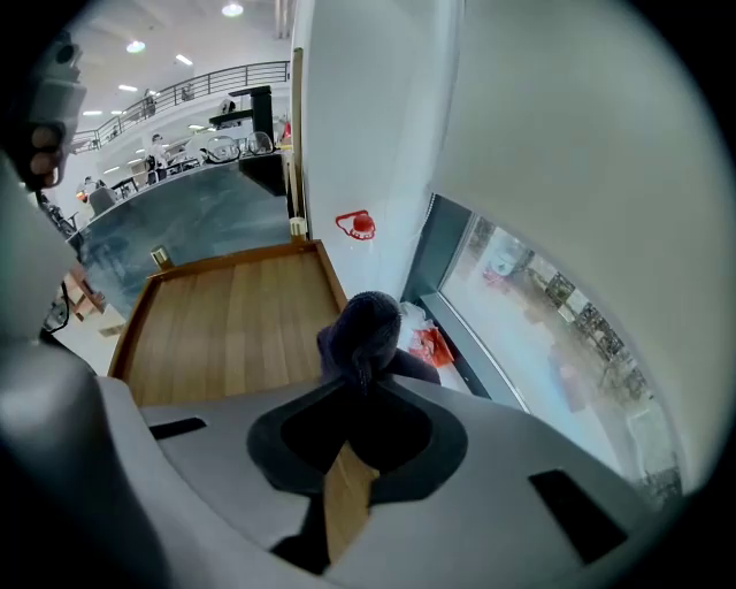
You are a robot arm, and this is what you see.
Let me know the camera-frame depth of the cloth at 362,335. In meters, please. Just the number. 0.093
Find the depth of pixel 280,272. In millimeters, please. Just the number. 225
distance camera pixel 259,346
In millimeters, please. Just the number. 151
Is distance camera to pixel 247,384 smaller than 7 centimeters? no
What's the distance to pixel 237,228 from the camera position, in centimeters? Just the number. 23.7
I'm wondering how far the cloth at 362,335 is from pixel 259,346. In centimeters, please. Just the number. 12.2
